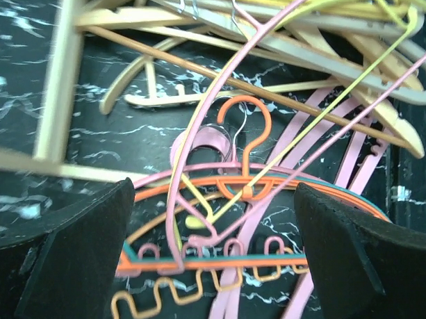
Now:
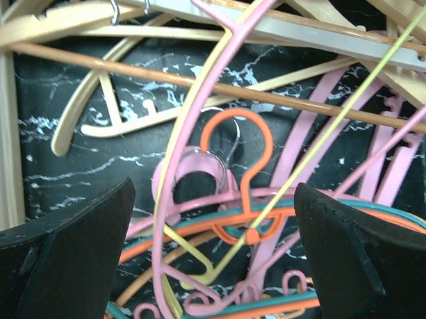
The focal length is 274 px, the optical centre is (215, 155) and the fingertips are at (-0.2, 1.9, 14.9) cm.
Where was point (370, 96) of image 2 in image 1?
[348, 111]
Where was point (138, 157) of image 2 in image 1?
[163, 128]
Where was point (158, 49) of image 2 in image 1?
[192, 52]
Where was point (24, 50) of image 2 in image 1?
[97, 31]
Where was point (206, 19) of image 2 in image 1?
[233, 34]
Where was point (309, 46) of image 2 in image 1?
[305, 65]
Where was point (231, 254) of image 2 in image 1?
[229, 205]
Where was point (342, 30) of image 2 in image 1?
[330, 56]
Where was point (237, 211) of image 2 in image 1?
[237, 174]
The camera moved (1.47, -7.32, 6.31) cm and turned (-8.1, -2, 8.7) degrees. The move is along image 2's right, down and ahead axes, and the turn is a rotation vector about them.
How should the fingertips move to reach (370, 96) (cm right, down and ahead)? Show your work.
Match in image 1: (348, 111)
Lens distortion: small
Corrected for the turn = (348, 111) rotated by (8.1, 2, -8.7) degrees = (354, 47)
Parallax in y = 47 − 96 = -49 px
Pixels from centre = 47 − 155 = -108 px
Depth = (focal length × move down − pixels from centre × move ahead) / parallax = (274 × (-7.32) − (-108) × 6.31) / (-49) = (-2005.68 − (-681.48)) / (-49) = -1324.2 / (-49) = 27.0 cm
Right of the camera ≈ 15.4 cm
Down from the camera ≈ -5.9 cm
Offset = (right, down, depth) − fingertips = (15.4, -5.9, 27.0) − (-0.2, 1.9, 14.9) = (15.6, -7.8, 12.1) cm
Between the fingers? no
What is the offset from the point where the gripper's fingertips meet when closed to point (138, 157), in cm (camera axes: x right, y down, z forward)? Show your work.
Match in image 1: (163, 128)
Lens distortion: small
Corrected for the turn = (163, 128) rotated by (8.1, 2, -8.7) degrees = (165, 96)
Parallax in y = 96 − 157 = -61 px
Pixels from centre = 96 − 155 = -59 px
Depth = (focal length × move down − pixels from centre × move ahead) / parallax = (274 × (-7.32) − (-59) × 6.31) / (-61) = (-2005.68 − (-372.29)) / (-61) = -1633.39 / (-61) = 26.8 cm
Right of the camera = (x − centre x) × depth / focal length = (138 − 215) × 26.8 / 274 = -7.5 cm
Down from the camera = (y − centre y) × depth / focal length = (157 − 155) × 26.8 / 274 = 0.2 cm
Offset = (right, down, depth) − fingertips = (-7.5, 0.2, 26.8) − (-0.2, 1.9, 14.9) = (-7.3, -1.7, 11.9) cm
Between the fingers? no
